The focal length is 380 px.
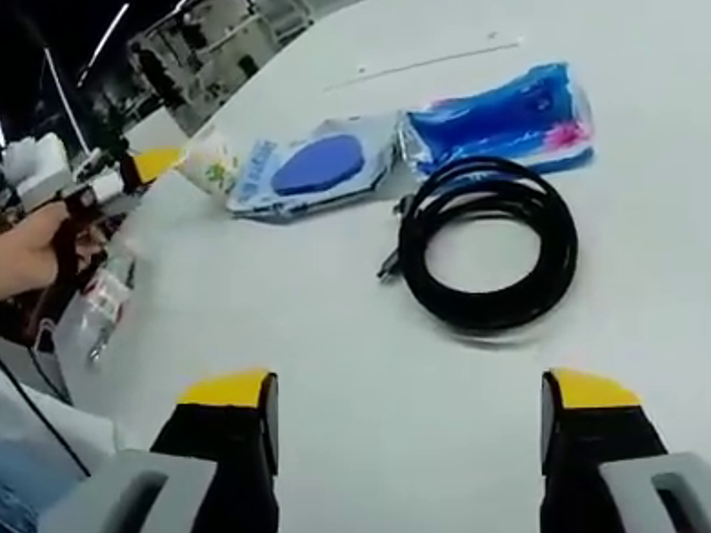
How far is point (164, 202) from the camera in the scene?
0.61 meters

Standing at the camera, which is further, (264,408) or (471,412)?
(471,412)

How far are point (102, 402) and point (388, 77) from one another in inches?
20.51

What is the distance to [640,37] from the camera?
23.8cm

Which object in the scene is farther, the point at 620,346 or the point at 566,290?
the point at 566,290

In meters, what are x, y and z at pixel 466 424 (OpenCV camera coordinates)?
(0.048, 0.075, 0.162)

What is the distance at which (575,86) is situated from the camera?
0.21m

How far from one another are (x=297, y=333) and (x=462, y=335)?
11.4 centimetres

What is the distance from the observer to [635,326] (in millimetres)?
140

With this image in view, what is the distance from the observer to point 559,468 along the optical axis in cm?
6.8

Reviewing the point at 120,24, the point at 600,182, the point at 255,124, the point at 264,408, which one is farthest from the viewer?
the point at 120,24

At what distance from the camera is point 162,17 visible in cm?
407.3

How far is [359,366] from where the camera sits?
0.700ft

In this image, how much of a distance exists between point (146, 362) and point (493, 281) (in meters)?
0.33

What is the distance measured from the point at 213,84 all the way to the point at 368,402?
16.128ft

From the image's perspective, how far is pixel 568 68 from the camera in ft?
0.68

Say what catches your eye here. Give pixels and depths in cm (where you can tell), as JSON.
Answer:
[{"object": "paper cup", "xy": [211, 160], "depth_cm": 40.4}, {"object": "coiled black cable", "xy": [490, 244]}, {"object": "blue disc", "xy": [313, 164], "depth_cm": 36.3}]

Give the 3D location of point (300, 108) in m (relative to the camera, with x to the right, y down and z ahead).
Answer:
(-0.085, -0.231, 0.531)
